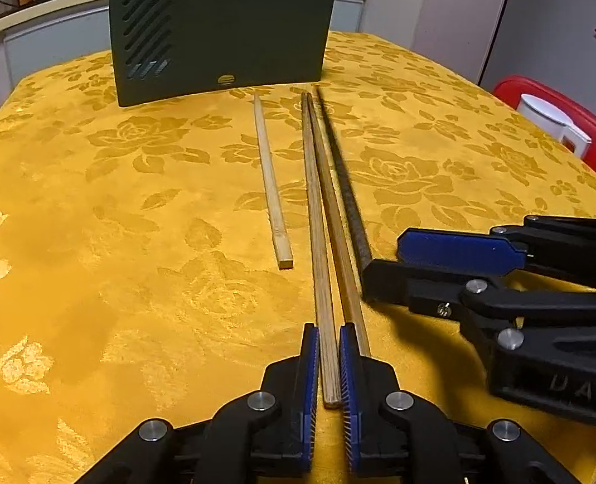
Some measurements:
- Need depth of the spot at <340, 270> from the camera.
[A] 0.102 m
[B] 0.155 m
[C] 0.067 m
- B
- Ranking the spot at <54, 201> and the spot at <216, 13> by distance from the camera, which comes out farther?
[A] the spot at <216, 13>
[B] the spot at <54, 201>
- A
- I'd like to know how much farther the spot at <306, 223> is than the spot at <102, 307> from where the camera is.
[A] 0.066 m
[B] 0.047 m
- B
